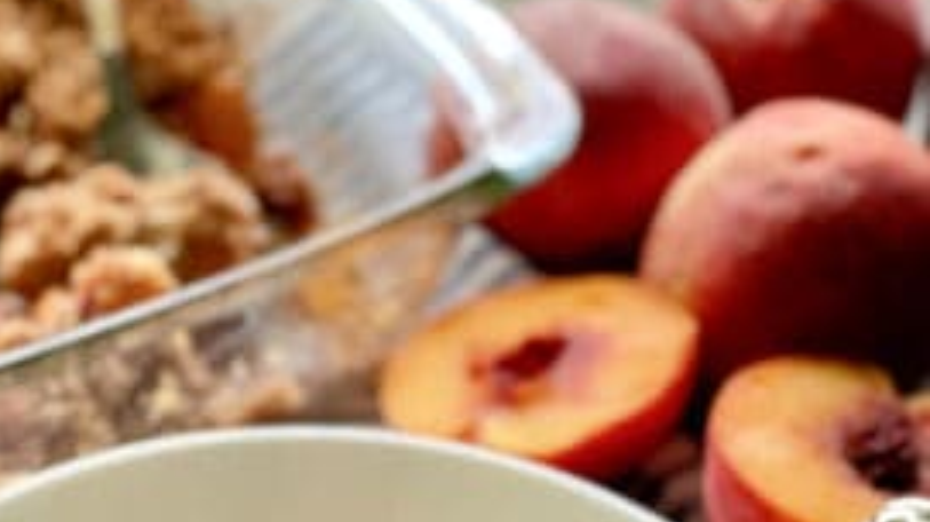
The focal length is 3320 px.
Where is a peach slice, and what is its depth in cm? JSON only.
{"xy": [550, 372], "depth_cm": 73.7}
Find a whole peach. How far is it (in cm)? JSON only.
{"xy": [619, 128], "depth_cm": 78.1}
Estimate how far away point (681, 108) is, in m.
0.782
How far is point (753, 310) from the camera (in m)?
0.733
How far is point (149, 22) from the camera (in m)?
0.827
